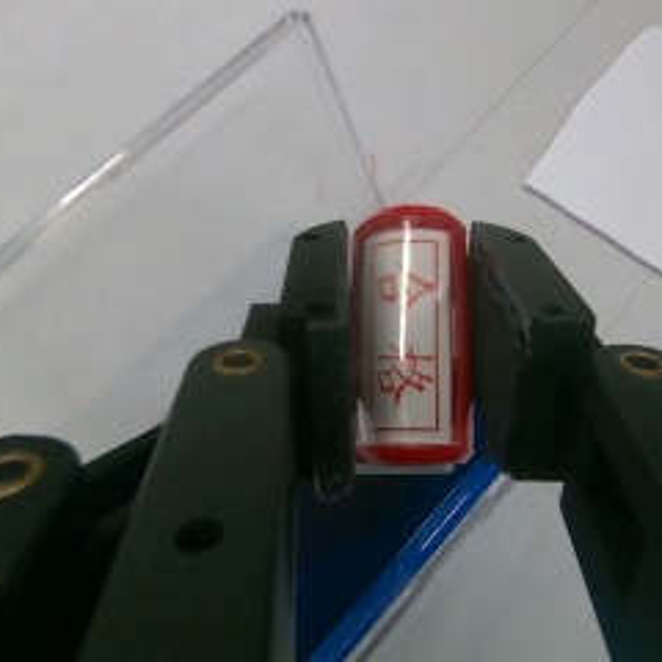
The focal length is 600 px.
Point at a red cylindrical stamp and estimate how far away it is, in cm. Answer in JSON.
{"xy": [409, 288], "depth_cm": 10.6}
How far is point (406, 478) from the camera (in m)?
0.190
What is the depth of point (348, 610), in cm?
17.7
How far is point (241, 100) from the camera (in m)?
0.258
